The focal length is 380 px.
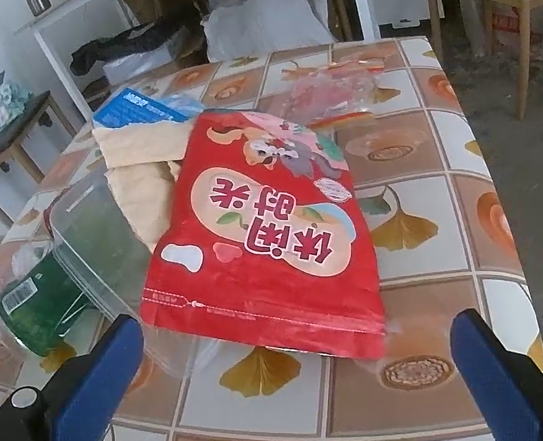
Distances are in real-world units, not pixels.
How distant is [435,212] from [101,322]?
11.57 inches

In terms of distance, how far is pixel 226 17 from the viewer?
52.53 inches

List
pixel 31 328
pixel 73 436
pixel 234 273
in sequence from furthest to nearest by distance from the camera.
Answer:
pixel 31 328 > pixel 234 273 > pixel 73 436

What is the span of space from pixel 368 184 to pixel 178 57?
48.73 inches

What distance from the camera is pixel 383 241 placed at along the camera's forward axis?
269 mm

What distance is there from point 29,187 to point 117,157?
5.554ft

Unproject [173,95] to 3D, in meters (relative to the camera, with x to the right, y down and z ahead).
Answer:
(-0.167, -0.211, 0.609)

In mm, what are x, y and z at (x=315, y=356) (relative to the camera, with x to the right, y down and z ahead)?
(27, 85, 227)

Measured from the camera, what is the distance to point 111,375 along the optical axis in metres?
0.089

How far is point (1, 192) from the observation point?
138.8 centimetres

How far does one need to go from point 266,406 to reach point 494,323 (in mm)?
149

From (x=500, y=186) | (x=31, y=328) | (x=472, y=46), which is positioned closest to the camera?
(x=31, y=328)

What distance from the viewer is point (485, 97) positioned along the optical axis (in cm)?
109.5

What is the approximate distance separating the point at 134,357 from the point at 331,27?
1.643 m

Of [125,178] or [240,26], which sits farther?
[240,26]

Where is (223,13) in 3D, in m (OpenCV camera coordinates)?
(-0.197, -0.803, 1.325)

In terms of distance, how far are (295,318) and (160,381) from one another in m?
0.117

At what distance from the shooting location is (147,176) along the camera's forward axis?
242mm

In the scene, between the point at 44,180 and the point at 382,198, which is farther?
the point at 44,180

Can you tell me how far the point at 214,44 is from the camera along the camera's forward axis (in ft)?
4.402

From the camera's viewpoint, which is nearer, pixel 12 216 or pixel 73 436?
pixel 73 436

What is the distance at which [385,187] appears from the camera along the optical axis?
0.306 m

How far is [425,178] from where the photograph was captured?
29.7 cm
